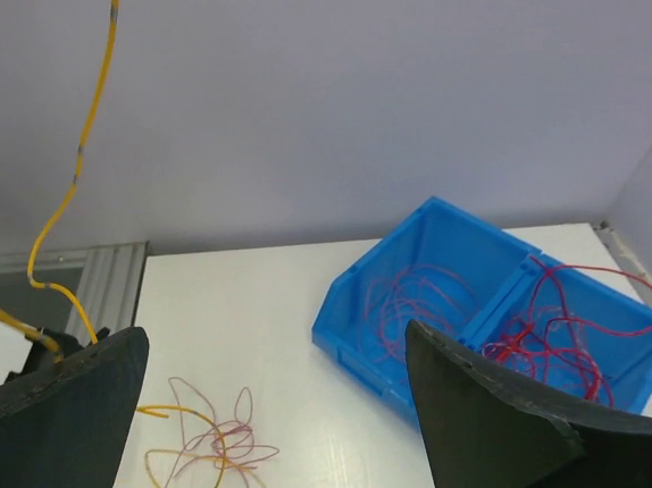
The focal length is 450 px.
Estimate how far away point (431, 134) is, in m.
0.585
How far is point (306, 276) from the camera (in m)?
0.656
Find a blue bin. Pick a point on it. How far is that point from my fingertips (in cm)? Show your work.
Where the fingertips would meet: pixel (274, 333), depth ~ 14.9 cm
Blue bin: pixel (456, 254), depth ~ 60.4 cm
Ahead = object depth - fingertip depth = 60.4 - 14.9 = 45.5 cm
Right of the fingertips ~ 22.8 cm
Down from the fingertips ~ -4.7 cm
Total distance = sqrt(ahead**2 + right**2 + down**2) = sqrt(45.5**2 + 22.8**2 + (-4.7)**2) = 51.1 cm
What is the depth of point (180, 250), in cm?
72.7
